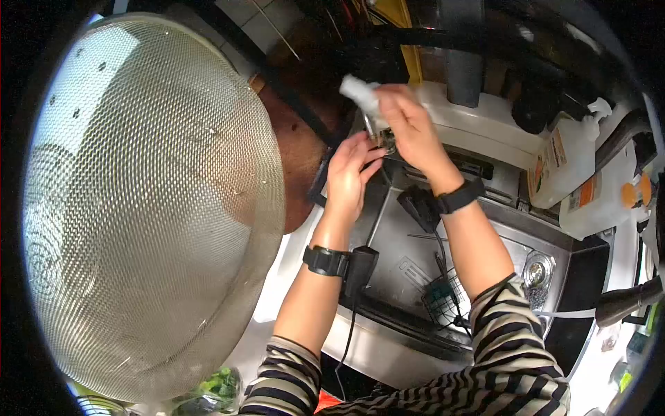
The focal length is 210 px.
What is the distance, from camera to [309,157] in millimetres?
354

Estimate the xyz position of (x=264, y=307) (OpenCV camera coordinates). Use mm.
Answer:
(-193, 199, 436)

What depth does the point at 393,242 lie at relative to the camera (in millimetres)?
625

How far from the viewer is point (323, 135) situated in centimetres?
36.4

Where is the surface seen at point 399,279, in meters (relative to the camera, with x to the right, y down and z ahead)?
(0.148, 0.168, 0.580)

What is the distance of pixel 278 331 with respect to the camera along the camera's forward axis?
0.263m

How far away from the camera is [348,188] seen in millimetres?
273

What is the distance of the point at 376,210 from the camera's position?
25.26 inches

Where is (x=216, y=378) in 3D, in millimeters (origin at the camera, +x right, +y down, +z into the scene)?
(-184, 219, 191)

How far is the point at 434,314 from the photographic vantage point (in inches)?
19.37

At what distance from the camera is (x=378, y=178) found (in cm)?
64.7

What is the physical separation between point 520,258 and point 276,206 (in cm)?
65.5

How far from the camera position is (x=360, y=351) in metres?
0.394
